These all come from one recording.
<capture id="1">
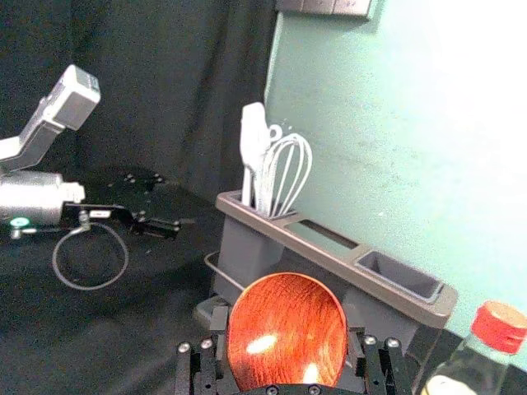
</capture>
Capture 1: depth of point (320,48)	83.8cm
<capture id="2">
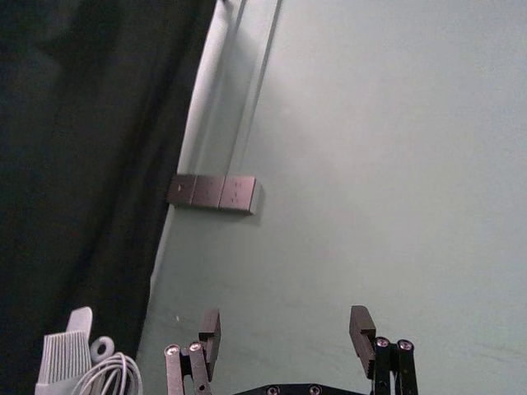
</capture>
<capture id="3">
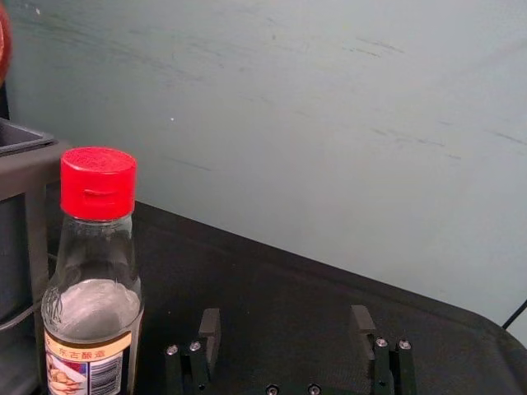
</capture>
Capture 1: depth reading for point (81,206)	35.7cm
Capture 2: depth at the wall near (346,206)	74.2cm
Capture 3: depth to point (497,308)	70.3cm
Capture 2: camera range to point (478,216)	63.6cm
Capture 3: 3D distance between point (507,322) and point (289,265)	61.7cm
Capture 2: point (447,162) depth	68.8cm
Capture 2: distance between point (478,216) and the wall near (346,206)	26.0cm
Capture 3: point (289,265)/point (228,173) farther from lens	point (228,173)
